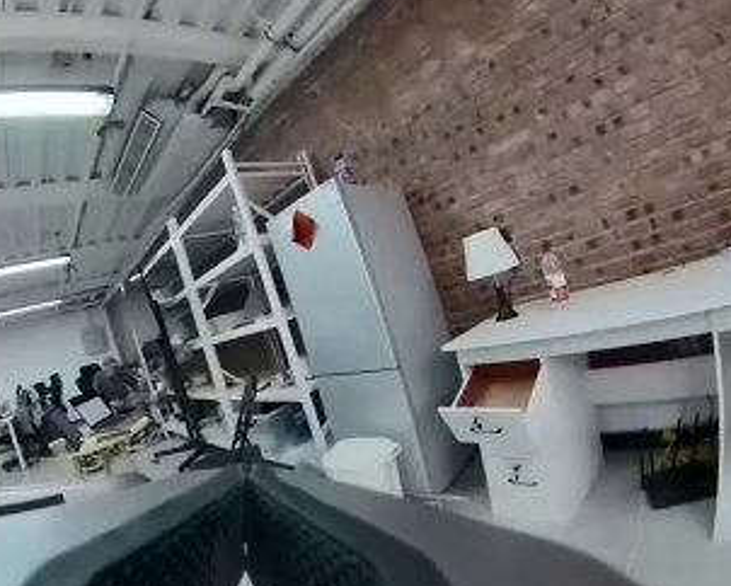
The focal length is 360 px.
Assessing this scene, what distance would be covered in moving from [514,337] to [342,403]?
0.92 m

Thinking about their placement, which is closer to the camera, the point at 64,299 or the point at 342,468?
the point at 342,468

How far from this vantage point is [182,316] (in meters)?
3.33

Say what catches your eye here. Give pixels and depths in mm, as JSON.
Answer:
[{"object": "open drawer", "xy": [497, 383], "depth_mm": 1481}]

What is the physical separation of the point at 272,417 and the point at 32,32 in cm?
266.7

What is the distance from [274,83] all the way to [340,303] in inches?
64.07

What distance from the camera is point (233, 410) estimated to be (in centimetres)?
249.6

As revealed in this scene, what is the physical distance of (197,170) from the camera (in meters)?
3.18

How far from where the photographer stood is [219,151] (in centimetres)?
287.9

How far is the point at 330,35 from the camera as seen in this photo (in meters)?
2.11

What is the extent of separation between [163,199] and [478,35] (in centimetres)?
351.4

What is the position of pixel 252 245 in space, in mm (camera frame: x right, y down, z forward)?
(-599, -259, 1914)

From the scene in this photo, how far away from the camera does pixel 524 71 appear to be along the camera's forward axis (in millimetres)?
1571

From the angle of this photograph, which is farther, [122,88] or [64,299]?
[64,299]

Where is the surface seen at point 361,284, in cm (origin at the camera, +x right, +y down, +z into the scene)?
(-1.3, -3.6, 161.1)

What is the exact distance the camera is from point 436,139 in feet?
6.29

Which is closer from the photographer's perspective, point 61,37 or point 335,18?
point 61,37

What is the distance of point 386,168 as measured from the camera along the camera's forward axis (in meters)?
2.14
